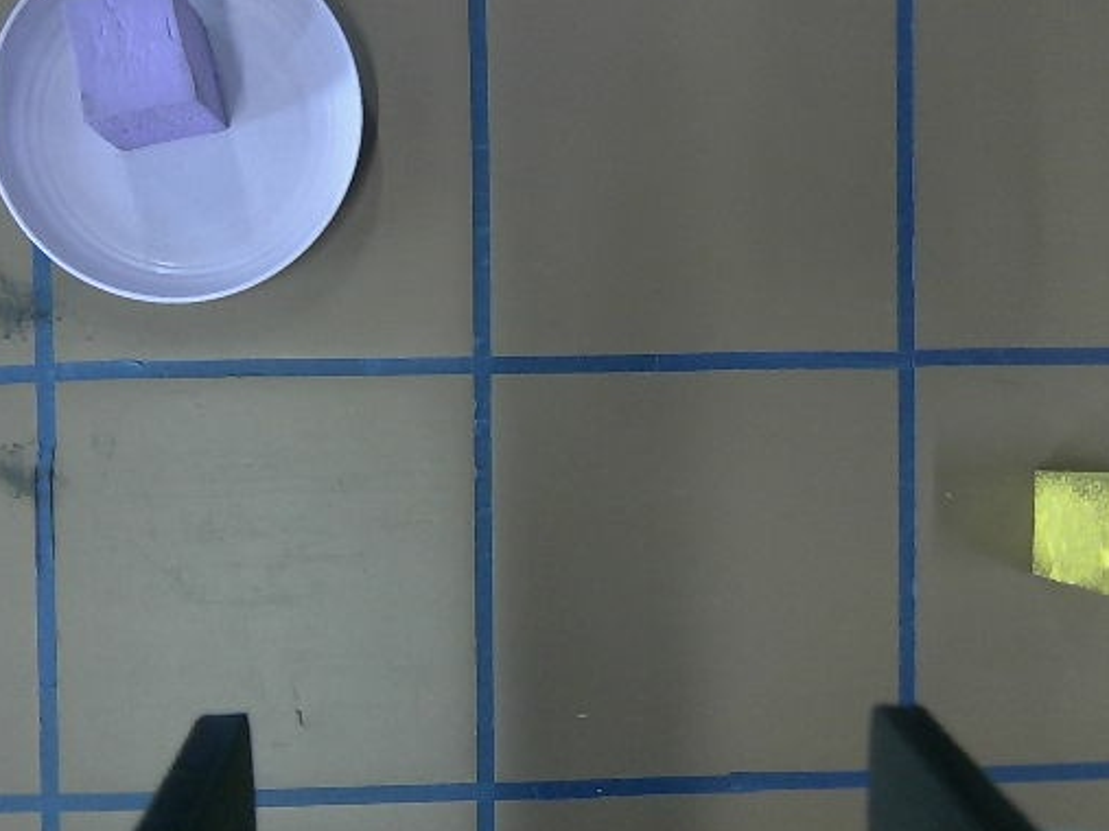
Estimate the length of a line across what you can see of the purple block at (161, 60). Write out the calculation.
Real size ≈ 7.1 cm
Edge pixels: (78, 77), (211, 50)
Size in the image = √((211 − 78)² + (77 − 50)²) = 136 px
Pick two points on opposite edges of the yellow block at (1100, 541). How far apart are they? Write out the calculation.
Real size ≈ 6.1 cm
Edge pixels: (1099, 591), (1103, 473)
Size in the image = √((1103 − 1099)² + (591 − 473)²) = 118 px
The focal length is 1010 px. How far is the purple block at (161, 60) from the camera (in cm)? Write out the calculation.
Depth = focal length × real size / size in the image = 1010 × 7.1 / 136 = 52.7 cm
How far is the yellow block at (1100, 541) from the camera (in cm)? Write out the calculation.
Depth = focal length × real size / size in the image = 1010 × 6.1 / 118 = 52.2 cm
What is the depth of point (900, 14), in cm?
57.5
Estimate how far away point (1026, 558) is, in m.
0.58
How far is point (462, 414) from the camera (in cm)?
56.6
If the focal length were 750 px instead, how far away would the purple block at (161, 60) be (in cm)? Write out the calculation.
Depth = focal length × real size / size in the image = 750 × 7.1 / 136 = 39.2 cm
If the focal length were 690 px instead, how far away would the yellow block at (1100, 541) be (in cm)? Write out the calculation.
Depth = focal length × real size / size in the image = 690 × 6.1 / 118 = 35.7 cm
